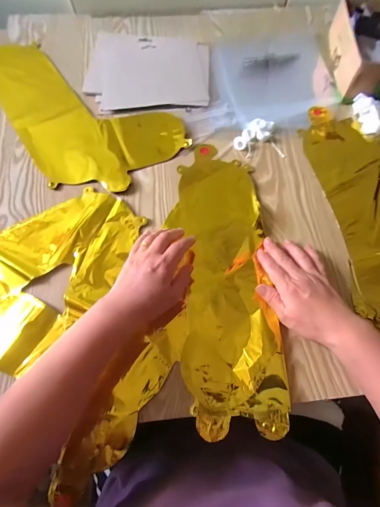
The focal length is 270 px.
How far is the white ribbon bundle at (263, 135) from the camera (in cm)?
46.8
